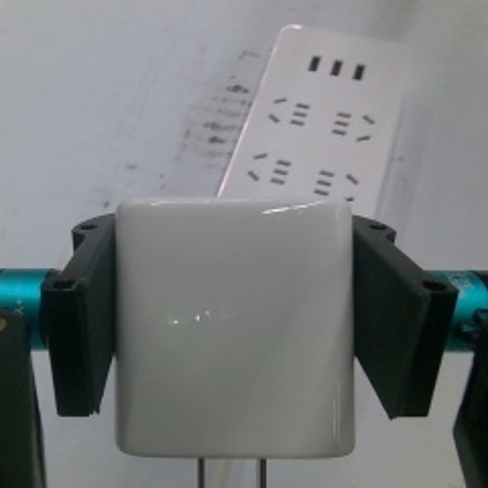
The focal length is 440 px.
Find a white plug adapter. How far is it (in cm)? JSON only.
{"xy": [232, 320], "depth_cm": 9.0}
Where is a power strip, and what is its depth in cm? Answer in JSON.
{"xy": [322, 123], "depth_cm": 26.4}
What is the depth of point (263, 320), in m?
0.090
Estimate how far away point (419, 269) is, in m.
0.081
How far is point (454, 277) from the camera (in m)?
0.086
